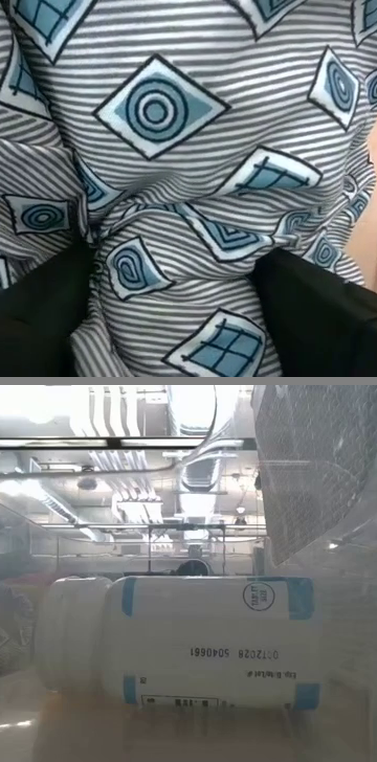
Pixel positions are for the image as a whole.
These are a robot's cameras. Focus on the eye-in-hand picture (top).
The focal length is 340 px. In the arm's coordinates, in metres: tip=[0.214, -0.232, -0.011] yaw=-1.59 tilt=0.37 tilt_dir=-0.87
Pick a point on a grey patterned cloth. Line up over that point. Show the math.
Grey patterned cloth: at (150, 136)
Where the gripper would land: (173, 250)
Gap right in the image ~ -0.018 m
Gap up in the image ~ 0.035 m
Image right, in the arm's axes = (cos(yaw), sin(yaw)) = (cos(-1.59), sin(-1.59)) = (-0.019, -1.000)
Image up, in the arm's axes = (-sin(yaw), cos(yaw)) = (1.000, -0.019)
Move = gap right * image right + gap up * image up = -0.018 * (-0.019, -1.000) + 0.035 * (1.000, -0.019) = (0.035, 0.017) m
New position = tip + move = (0.214, -0.232) + (0.035, 0.017) = (0.249, -0.215) m
Distance to move = sqrt(0.035**2 + 0.017**2) = 0.039 m
Lined up before moving (within 0.02 m)? 0.039 >= 0.02, so no
